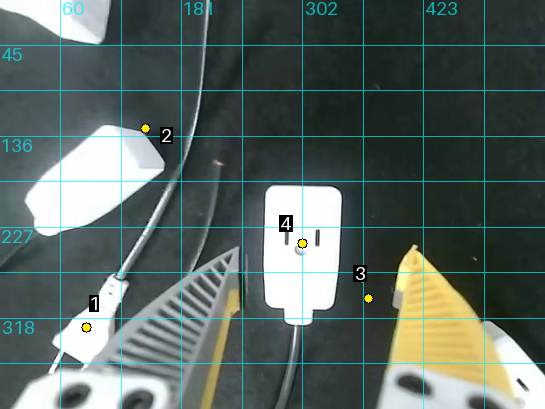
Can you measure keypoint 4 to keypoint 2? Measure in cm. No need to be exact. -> 8
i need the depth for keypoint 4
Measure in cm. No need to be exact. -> 14
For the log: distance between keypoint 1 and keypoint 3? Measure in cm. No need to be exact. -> 12
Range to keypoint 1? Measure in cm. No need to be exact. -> 17
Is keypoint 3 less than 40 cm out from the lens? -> Yep.
